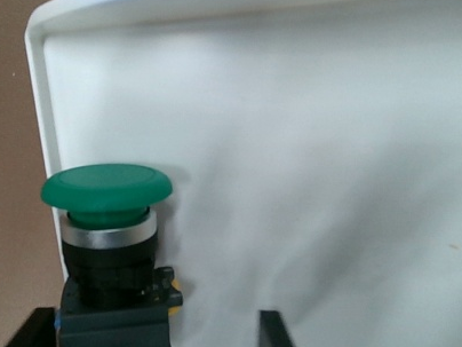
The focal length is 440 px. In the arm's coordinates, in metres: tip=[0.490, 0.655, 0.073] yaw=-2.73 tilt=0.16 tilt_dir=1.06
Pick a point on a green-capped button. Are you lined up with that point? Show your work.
Green-capped button: at (106, 269)
Spot straight below the gripper: (160, 329)
Offset right in the image ≈ -0.010 m
Offset up in the image ≈ 0.035 m
Image right, in the arm's axes = (cos(yaw), sin(yaw)) = (cos(-2.73), sin(-2.73)) = (-0.916, -0.400)
Image up, in the arm's axes = (-sin(yaw), cos(yaw)) = (0.400, -0.916)
Move = offset right · image right + offset up · image up = -0.010 · (-0.916, -0.400) + 0.035 · (0.400, -0.916) = (0.023, -0.028) m
Target = tip + move = (0.490, 0.655) + (0.023, -0.028) = (0.513, 0.627) m
Distance to move = √(0.023² + (-0.028)²) = 0.036 m
Lined up (within 0.02 m)? 0.036 ≥ 0.02, so no
